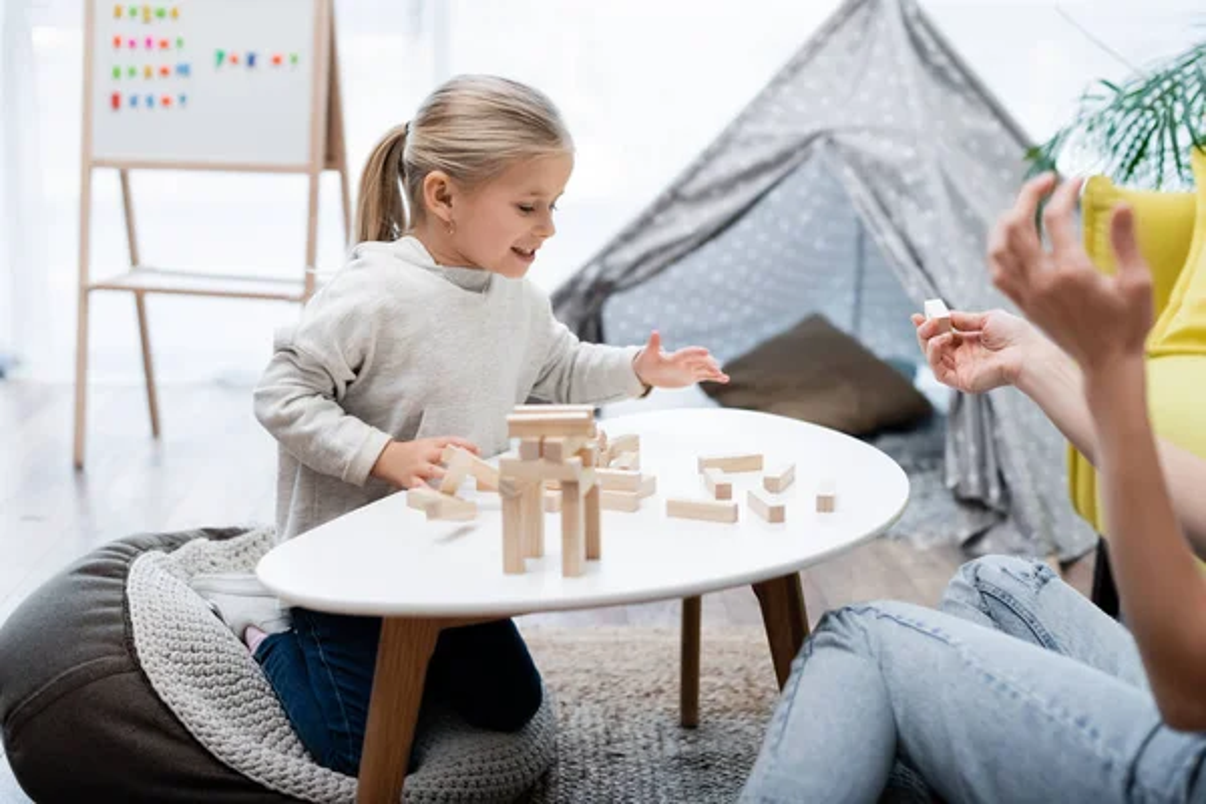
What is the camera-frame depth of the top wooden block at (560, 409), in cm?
112.1
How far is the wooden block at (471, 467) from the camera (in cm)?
124.4
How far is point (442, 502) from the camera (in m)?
1.23
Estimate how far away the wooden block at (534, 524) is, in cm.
112.6
